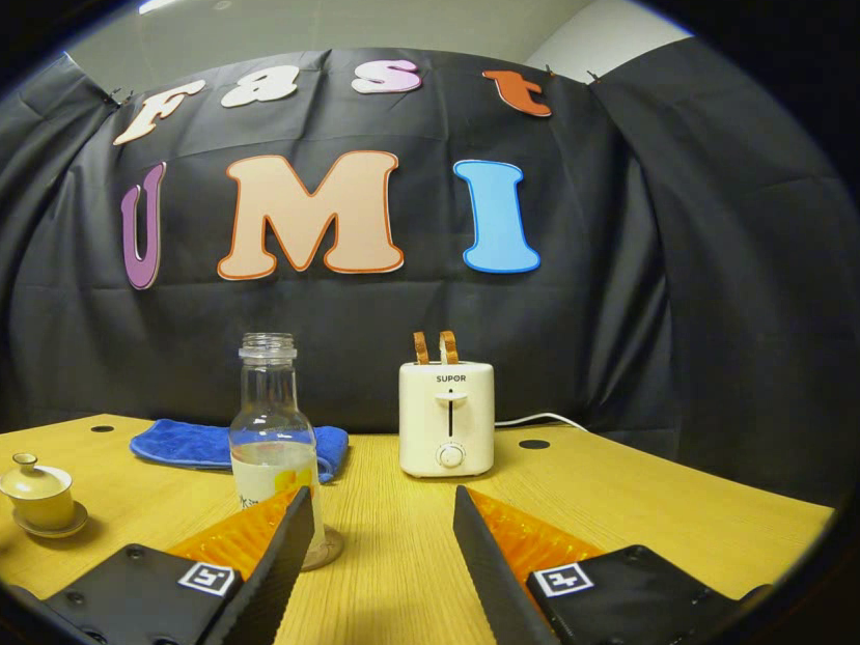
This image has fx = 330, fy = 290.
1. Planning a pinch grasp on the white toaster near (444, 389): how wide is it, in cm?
11 centimetres.
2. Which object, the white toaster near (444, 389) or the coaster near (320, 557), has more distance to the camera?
The white toaster.
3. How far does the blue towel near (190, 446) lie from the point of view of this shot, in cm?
41 centimetres.
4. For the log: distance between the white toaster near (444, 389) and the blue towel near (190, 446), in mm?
375 millimetres.
